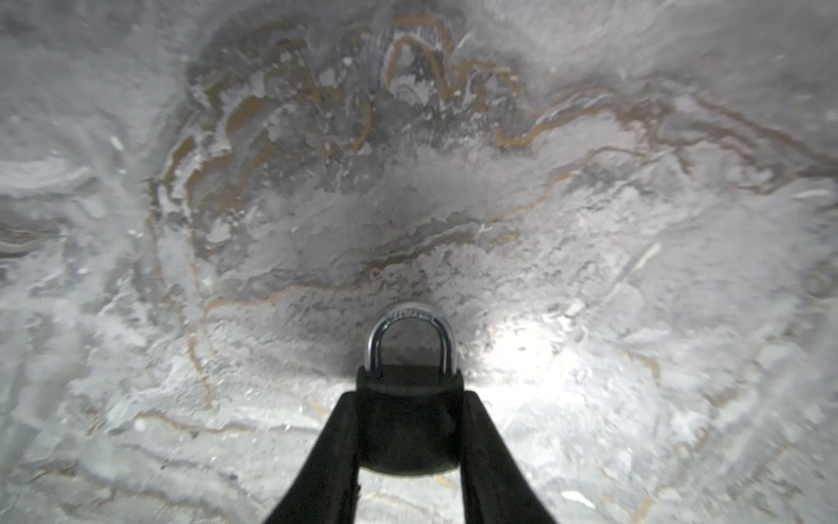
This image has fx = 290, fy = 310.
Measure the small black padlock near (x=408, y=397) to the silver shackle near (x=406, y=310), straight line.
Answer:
They're about 0.9 inches apart.
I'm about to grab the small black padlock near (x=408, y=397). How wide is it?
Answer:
Best guess: 1.2 inches.
